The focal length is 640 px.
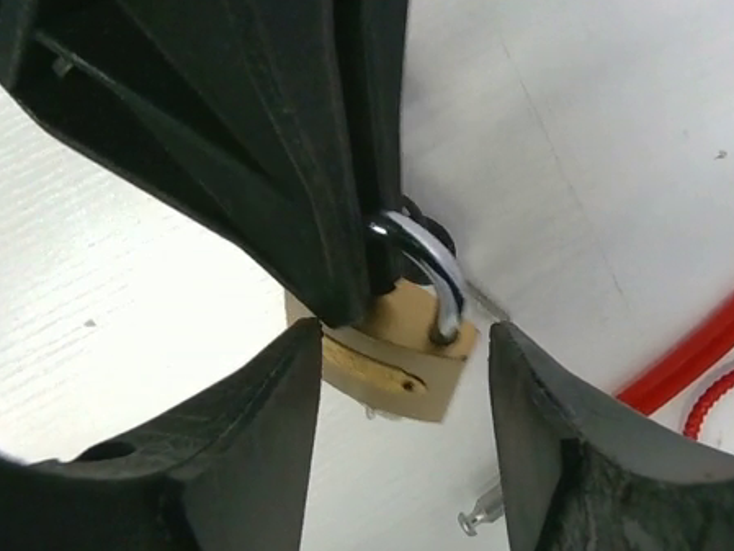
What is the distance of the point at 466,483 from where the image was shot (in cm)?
24.0

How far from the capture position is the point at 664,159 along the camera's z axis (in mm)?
221

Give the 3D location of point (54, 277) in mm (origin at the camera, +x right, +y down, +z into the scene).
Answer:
(-105, 0, 223)

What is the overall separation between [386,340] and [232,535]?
6.7cm

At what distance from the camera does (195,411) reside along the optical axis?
0.309ft

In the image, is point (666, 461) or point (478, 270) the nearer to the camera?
point (666, 461)

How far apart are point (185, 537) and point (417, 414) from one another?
10.4cm

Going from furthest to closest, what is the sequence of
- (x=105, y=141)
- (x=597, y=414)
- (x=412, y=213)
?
1. (x=412, y=213)
2. (x=105, y=141)
3. (x=597, y=414)

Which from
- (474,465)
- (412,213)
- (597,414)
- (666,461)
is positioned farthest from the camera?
(474,465)

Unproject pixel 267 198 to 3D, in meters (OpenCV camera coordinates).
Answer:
(-0.018, -0.014, 0.118)

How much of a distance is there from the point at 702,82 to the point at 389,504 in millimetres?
191

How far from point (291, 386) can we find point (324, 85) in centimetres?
5.2

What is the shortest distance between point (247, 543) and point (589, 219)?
177mm

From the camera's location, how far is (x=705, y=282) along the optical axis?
0.753 ft

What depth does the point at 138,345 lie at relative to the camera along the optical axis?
228 mm

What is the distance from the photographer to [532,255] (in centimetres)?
22.6

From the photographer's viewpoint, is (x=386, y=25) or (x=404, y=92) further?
(x=404, y=92)

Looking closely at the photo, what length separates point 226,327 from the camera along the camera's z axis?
0.745 feet

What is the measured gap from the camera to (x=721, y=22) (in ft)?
0.701

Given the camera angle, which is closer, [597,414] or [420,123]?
[597,414]

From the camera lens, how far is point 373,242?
125mm

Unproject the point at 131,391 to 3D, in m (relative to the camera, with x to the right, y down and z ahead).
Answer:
(-0.082, 0.041, 0.230)
